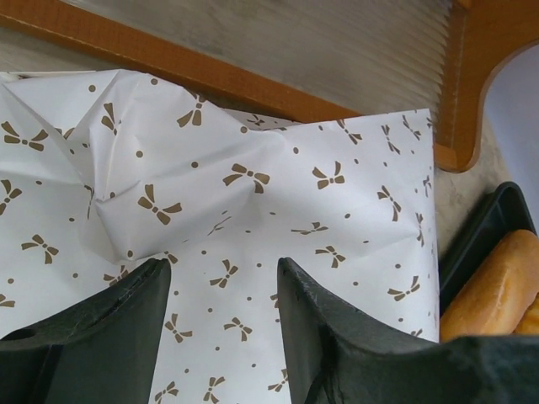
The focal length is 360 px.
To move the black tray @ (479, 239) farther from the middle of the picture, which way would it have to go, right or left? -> Right.
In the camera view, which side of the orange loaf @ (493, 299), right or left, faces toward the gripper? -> Left.
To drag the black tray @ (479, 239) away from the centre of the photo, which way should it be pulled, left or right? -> Right.
